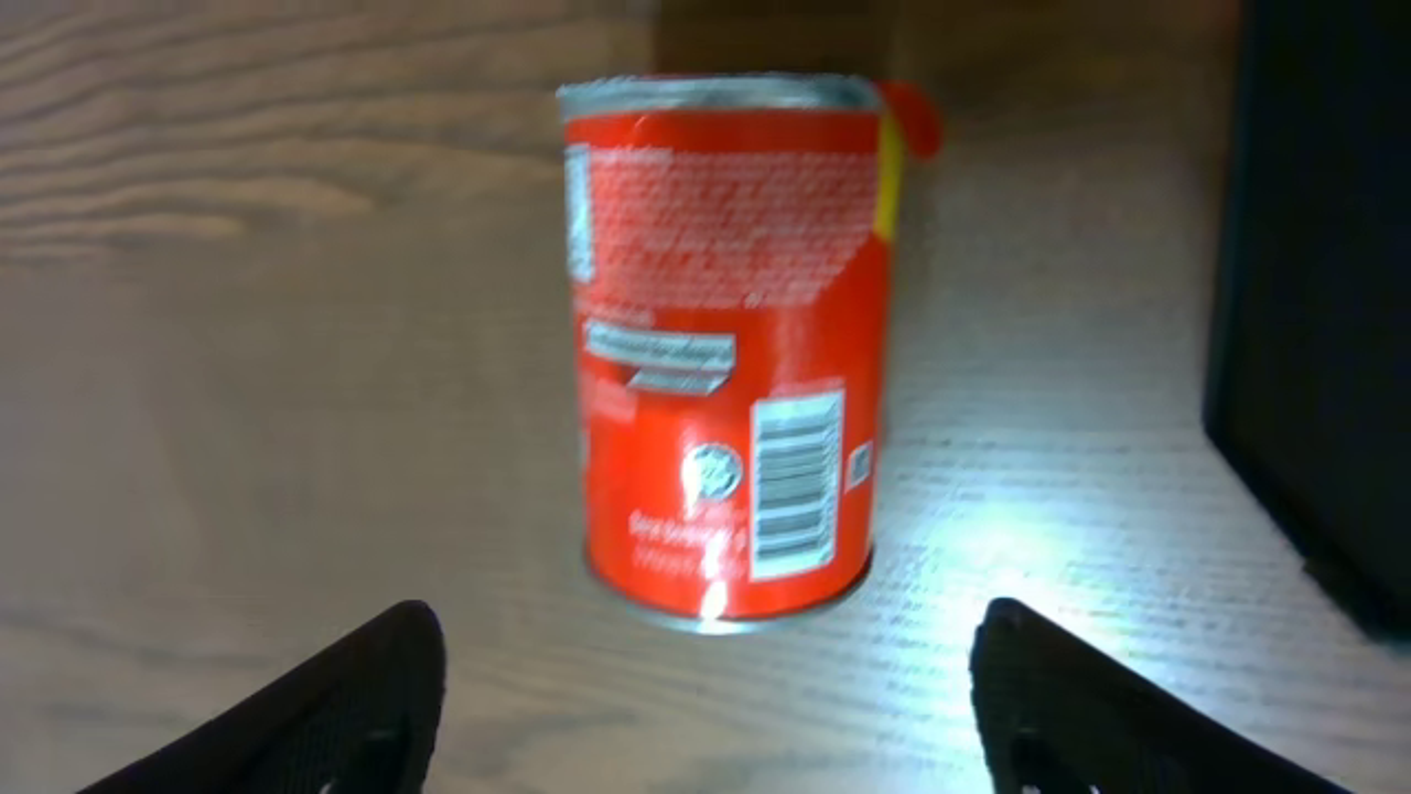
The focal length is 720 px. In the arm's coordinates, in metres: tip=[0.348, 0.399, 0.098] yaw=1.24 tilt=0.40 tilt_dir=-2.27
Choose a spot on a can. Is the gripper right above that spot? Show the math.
Can: pixel (733, 173)
Where the gripper would land: (782, 523)
Offset right in the image ~ -0.008 m
Offset up in the image ~ 0.062 m
Image right, in the arm's axes = (cos(yaw), sin(yaw)) = (cos(1.24), sin(1.24)) = (0.325, 0.946)
Image up, in the arm's axes = (-sin(yaw), cos(yaw)) = (-0.946, 0.325)
Move = offset right * image right + offset up * image up = -0.008 * (0.325, 0.946) + 0.062 * (-0.946, 0.325) = (-0.061, 0.013) m
New position = tip + move = (0.348, 0.399) + (-0.061, 0.013) = (0.287, 0.412) m
Distance to move = sqrt((-0.061)**2 + 0.013**2) = 0.062 m
Lined up (within 0.02 m)? 0.062 >= 0.02, so no
